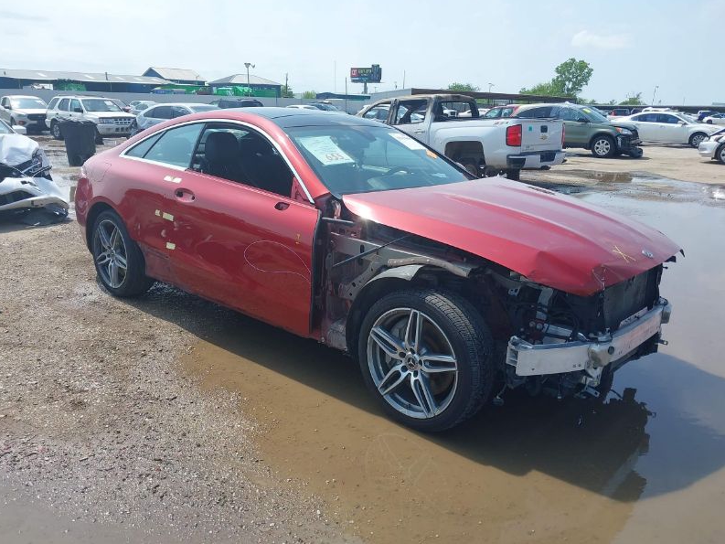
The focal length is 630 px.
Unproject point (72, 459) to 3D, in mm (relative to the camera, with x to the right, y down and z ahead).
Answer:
(-1499, 969, 3243)

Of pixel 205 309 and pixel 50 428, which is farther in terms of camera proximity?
pixel 205 309

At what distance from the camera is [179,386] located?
13.3 ft

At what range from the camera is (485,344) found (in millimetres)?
3227

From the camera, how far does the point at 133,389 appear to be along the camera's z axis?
3.99m

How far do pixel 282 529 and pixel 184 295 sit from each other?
3422 mm

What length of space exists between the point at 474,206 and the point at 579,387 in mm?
1214

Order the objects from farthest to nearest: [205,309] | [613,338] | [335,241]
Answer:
1. [205,309]
2. [335,241]
3. [613,338]

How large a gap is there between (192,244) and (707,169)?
1697 cm

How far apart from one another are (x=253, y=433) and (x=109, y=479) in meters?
0.78

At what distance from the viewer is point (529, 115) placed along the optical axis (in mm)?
20443

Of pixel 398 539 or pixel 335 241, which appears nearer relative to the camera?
pixel 398 539

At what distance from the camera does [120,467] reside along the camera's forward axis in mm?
3183

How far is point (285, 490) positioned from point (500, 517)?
1.02 meters

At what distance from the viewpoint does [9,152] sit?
28.1 feet

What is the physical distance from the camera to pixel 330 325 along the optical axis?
3924mm

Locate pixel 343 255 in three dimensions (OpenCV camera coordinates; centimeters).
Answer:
(-12, -10, 383)

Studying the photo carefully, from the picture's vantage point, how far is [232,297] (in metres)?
4.38

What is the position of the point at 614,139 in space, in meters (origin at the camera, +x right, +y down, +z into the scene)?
(8.37, -4.39, 20.79)

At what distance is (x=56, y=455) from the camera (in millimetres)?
3271

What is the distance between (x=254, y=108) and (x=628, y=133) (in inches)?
740

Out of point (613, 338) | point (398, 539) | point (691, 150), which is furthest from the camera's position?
point (691, 150)

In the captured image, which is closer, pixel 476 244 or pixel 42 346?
pixel 476 244
